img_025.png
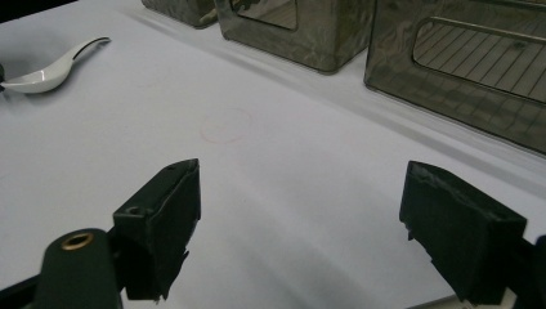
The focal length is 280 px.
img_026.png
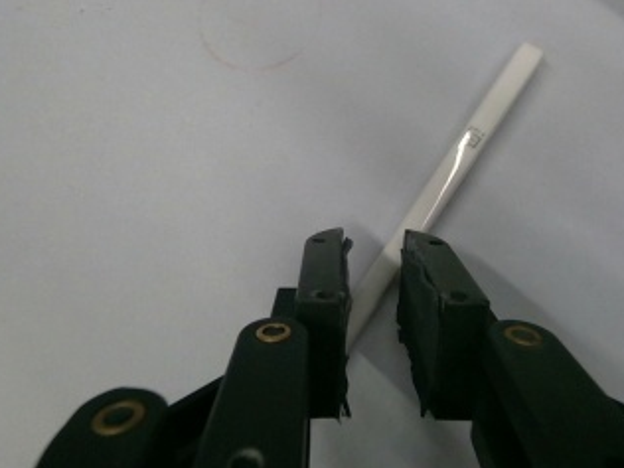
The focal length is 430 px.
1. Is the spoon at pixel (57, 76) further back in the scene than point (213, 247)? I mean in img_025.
Yes.
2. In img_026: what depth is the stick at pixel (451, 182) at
115mm.
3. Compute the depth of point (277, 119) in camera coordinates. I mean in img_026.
126mm.
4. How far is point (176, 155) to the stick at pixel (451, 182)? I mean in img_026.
80mm.
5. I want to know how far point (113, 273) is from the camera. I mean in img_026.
125mm.
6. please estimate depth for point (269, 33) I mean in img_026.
131mm.
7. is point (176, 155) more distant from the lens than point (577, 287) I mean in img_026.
Yes.
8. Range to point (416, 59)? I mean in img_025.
183mm.
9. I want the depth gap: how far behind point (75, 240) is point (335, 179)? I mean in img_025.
106mm.
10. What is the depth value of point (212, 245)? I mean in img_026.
122mm.
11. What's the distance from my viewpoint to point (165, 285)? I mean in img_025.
71mm.
